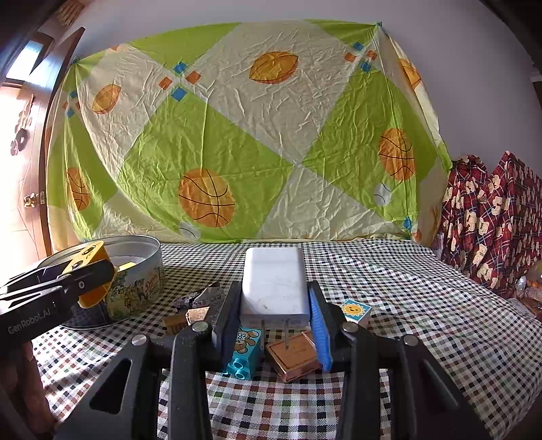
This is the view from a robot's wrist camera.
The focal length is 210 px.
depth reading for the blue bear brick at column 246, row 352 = 150 mm
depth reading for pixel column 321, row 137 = 501 mm
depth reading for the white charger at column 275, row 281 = 114 mm
